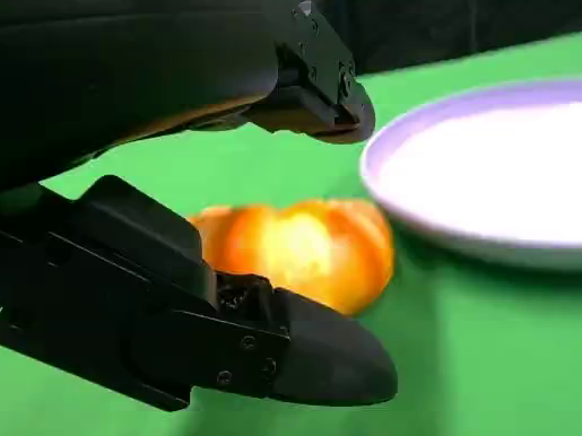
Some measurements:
Input: What's the depth to point (x=38, y=369) in inches?
Output: 7.7
Input: How far is point (x=9, y=328) from me, looking through this camera in inches?
Output: 2.9
Input: what's the gap in depth from point (x=60, y=418) to point (x=130, y=169)
I need it in inches.
Output: 10.3
Input: Which one is deeper in the image, point (x=471, y=268) or point (x=64, y=338)?
Output: point (x=471, y=268)
Input: What distance separates point (x=313, y=224) from the camera in inches?
Output: 6.8
Input: distance from point (x=313, y=224) to point (x=38, y=369) in inches?
Output: 5.5
Input: What is the true 3D distance from point (x=60, y=418) to point (x=130, y=169) in inches?
Output: 11.7
Input: I'm wondering how far point (x=471, y=268) is from point (x=64, y=338). I need it in inches.
Output: 6.5
